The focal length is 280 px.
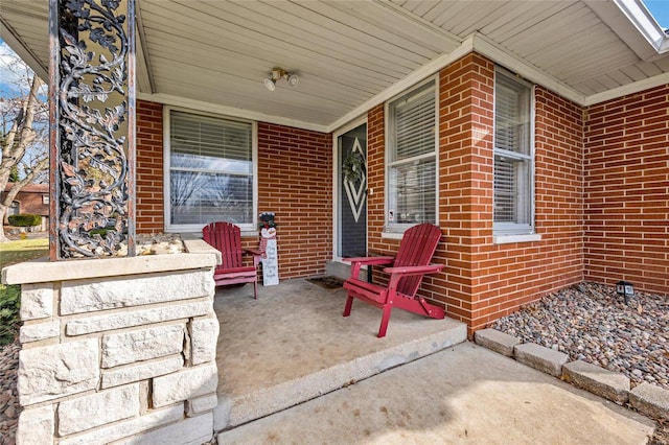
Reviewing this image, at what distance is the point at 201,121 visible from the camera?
379 cm

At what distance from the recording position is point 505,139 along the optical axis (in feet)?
9.45

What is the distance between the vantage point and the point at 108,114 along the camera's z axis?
48.7 inches

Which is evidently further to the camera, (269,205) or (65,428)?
(269,205)

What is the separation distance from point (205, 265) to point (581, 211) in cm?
445

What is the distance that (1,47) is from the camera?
5.50 metres

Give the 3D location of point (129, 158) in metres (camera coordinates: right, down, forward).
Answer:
(-0.95, -0.30, 1.30)

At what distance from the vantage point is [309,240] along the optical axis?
4.50 m

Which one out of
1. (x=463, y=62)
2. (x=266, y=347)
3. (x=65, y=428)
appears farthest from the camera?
(x=463, y=62)

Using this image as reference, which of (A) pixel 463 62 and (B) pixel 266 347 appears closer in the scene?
(B) pixel 266 347

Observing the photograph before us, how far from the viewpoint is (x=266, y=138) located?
4.13 meters

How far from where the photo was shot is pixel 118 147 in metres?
1.27

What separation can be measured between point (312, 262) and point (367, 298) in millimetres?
2273

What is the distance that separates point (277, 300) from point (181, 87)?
2.70m

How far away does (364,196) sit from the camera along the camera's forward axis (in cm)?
420

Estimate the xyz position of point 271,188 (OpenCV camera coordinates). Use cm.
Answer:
(-94, -51, 418)

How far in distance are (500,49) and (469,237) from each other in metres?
1.75

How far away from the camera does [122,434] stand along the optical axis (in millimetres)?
1227

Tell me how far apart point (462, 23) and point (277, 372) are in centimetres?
291

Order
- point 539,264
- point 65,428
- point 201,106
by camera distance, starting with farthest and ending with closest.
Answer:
point 201,106, point 539,264, point 65,428

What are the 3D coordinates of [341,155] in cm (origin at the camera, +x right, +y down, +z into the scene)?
(11, -111, 462)

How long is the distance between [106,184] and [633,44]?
409cm
